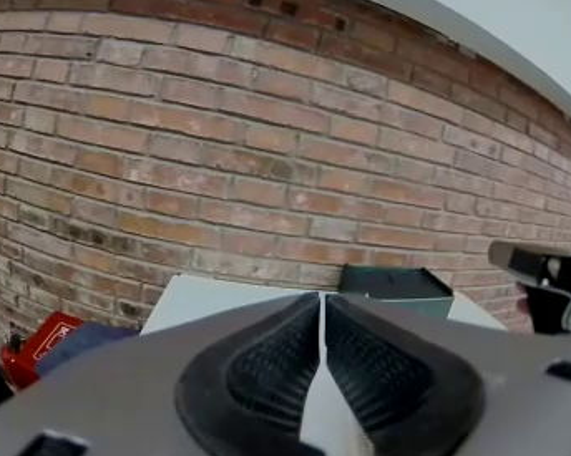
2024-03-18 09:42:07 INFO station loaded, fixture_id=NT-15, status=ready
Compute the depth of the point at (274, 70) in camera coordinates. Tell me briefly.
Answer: The point at (274, 70) sits about 456mm away.
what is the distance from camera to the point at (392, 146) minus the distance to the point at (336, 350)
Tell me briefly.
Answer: Looks like 423mm.
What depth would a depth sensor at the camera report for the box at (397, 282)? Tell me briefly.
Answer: It's roughly 571mm from the lens.
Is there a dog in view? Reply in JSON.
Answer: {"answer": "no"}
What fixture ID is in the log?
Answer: NT-15
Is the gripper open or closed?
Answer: The gripper looks closed, with its two dark fingers nearly meeting at the tips.
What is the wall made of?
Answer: The wall is made of reddish-brown bricks with pale mortar.
